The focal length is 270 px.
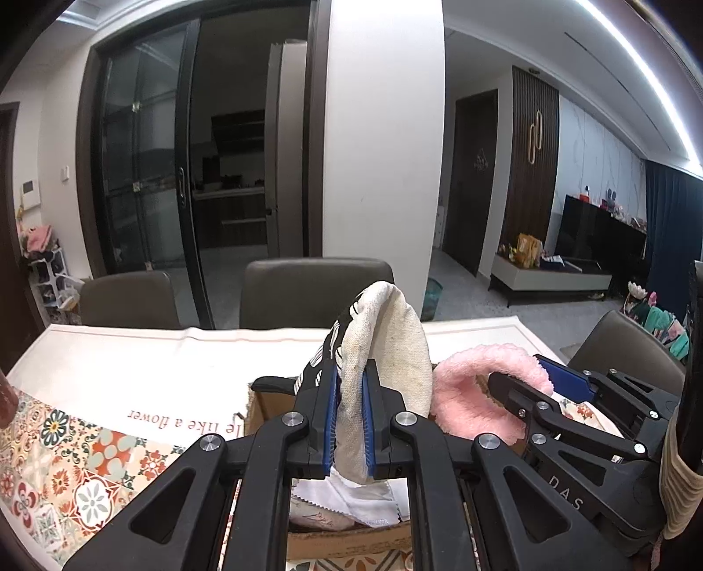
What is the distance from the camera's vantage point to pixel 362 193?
123.8 cm

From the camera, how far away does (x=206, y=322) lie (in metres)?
1.565

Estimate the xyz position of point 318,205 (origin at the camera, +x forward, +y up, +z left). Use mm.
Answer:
(1245, 448, 143)

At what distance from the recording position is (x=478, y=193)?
258.2 centimetres

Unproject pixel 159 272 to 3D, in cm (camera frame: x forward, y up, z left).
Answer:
(55.7, 6.5, 47.4)

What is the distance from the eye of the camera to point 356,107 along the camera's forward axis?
103.1cm

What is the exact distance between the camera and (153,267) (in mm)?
1370

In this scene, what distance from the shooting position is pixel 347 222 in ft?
4.260

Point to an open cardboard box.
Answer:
(352, 539)

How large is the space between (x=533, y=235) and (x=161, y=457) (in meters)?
3.059

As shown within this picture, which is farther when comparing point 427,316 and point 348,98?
point 427,316

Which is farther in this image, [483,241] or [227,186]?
[227,186]

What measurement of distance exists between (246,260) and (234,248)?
509 mm

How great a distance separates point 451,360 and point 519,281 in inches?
92.64

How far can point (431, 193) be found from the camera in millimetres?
1269

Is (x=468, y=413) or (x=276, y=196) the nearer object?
(x=468, y=413)

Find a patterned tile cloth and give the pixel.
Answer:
(79, 466)

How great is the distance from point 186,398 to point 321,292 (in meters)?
0.377

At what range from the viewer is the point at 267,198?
4.746 ft
